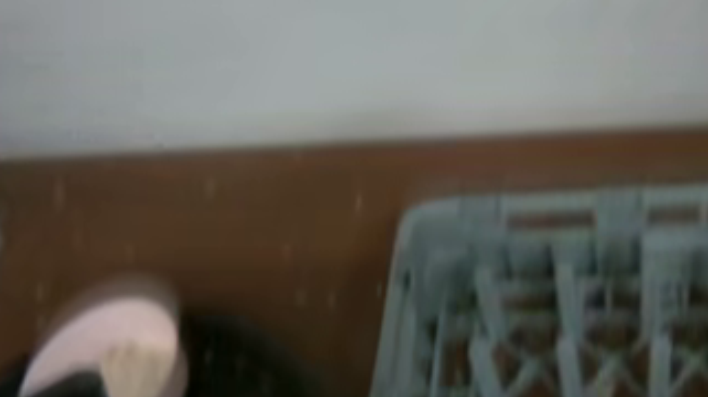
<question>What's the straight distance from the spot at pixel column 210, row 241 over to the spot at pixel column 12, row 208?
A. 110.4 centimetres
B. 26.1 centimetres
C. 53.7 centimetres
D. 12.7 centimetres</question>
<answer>B.</answer>
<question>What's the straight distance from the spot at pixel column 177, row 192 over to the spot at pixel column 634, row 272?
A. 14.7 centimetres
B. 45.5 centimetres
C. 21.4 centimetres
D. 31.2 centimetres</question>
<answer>B.</answer>
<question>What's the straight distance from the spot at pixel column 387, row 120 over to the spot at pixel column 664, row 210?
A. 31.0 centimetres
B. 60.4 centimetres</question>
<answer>A.</answer>
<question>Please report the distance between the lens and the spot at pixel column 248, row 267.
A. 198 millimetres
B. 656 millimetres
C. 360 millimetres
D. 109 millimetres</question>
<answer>B.</answer>
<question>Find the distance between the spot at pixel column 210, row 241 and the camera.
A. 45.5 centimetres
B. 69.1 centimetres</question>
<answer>B.</answer>
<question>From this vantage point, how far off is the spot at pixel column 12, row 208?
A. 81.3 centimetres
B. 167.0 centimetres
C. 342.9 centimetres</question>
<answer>A.</answer>
